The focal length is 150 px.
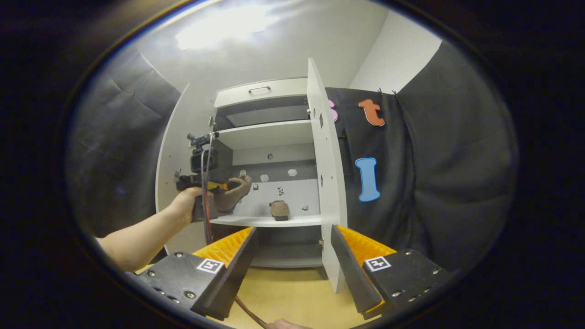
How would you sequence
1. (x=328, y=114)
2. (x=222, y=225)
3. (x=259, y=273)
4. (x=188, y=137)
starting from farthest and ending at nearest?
(x=222, y=225) → (x=259, y=273) → (x=188, y=137) → (x=328, y=114)

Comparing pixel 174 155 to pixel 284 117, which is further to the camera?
pixel 284 117

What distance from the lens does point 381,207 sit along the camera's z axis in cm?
83.4

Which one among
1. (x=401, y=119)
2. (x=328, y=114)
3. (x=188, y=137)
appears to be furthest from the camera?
(x=401, y=119)

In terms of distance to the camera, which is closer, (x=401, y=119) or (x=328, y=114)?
(x=328, y=114)

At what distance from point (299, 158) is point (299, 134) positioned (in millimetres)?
180

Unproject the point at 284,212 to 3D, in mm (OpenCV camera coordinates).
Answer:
(-37, 207, 568)

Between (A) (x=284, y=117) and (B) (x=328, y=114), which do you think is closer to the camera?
(B) (x=328, y=114)

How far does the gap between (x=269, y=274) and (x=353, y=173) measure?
81.3 centimetres

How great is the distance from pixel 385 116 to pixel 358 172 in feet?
1.955

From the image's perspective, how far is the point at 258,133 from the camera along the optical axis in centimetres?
69.7

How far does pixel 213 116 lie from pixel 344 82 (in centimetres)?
232.5

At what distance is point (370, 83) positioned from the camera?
1411 mm

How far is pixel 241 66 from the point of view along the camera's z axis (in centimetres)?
142.0

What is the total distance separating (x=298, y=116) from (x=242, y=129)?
1.259 feet

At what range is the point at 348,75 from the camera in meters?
1.805

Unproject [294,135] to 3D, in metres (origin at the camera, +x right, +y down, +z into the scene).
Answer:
(0.007, -0.194, 0.767)

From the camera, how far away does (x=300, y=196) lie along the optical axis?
0.809 m

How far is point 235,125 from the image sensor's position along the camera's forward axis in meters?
0.892

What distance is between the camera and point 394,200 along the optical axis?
2.714 ft

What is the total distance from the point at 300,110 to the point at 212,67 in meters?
1.654

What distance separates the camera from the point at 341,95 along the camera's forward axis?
0.999 metres

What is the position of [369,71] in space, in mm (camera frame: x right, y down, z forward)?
(1032, -1486, 1361)
